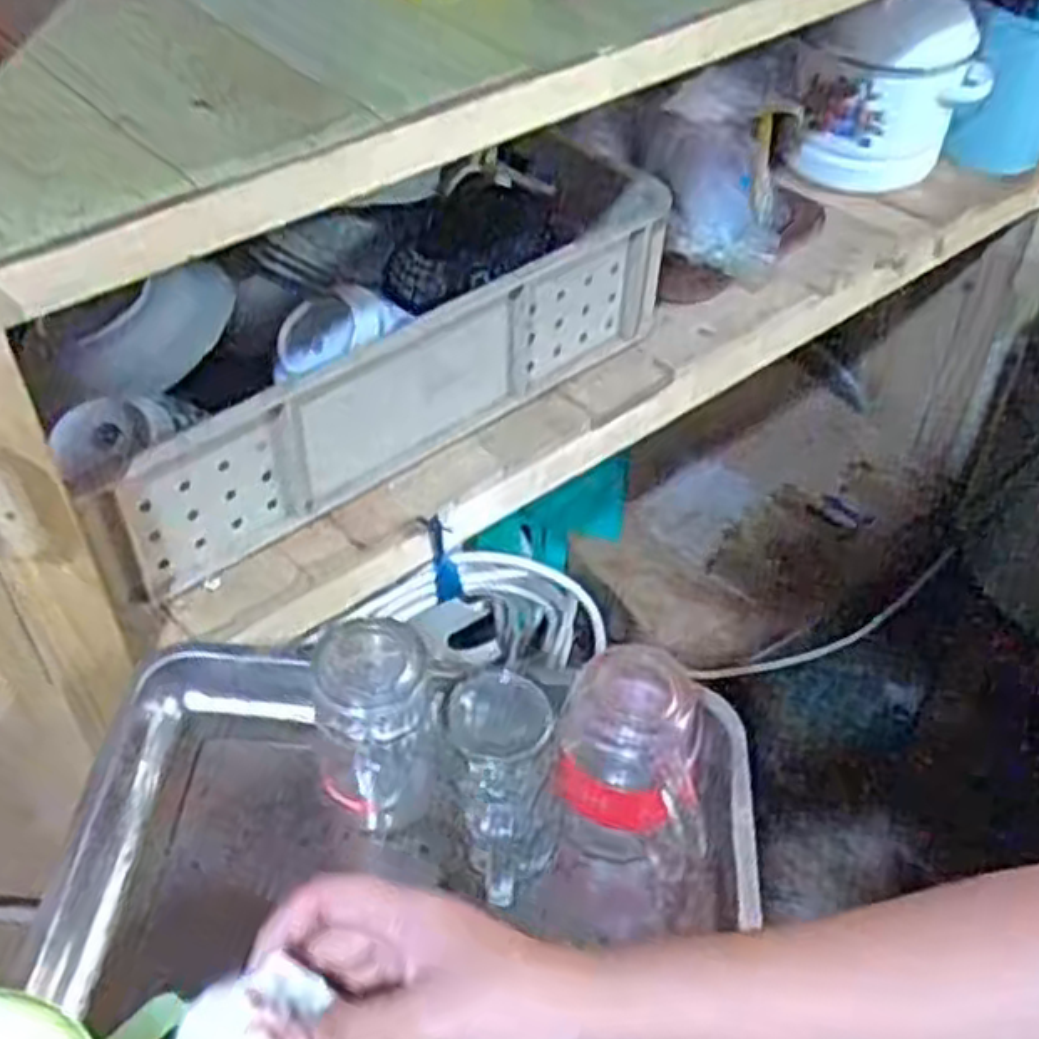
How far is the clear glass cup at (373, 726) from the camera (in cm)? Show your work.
Endpoints: (366, 619), (387, 834)
Actual size ≈ 12.6 cm
Size in pixels = √((387 - 366)² + (834 - 619)²) = 216 px
Focal length ≈ 1100 px
Depth = focal length · actual size / size in pixels = 1100 · 12.6 / 216 = 64.2 cm
